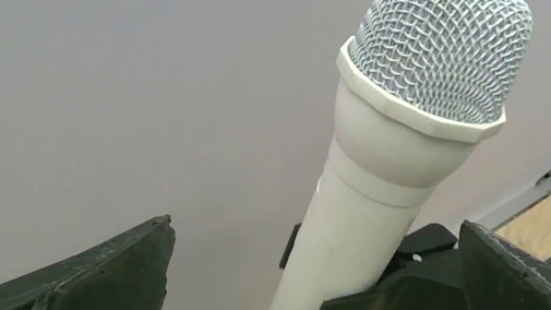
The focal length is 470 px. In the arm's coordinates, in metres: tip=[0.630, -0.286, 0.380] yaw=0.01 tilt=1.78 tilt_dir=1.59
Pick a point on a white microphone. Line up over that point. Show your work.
White microphone: pixel (428, 61)
Spot straight below the gripper: (315, 258)
Offset right in the image ≈ 0.026 m
Offset up in the image ≈ -0.001 m
Image right, in the arm's axes = (cos(yaw), sin(yaw)) = (cos(0.01), sin(0.01)) = (1.000, 0.010)
Image up, in the arm's axes = (-sin(yaw), cos(yaw)) = (-0.010, 1.000)
Move = offset right × image right + offset up × image up = 0.026 × (1.000, 0.010) + (-0.001) × (-0.010, 1.000) = (0.026, -0.001) m
Goal = tip + move = (0.630, -0.286) + (0.026, -0.001) = (0.656, -0.287) m
Distance to move = √(0.026² + (-0.001)²) = 0.026 m
Already lined up (within 0.02 m)? 0.026 ≥ 0.02, so no
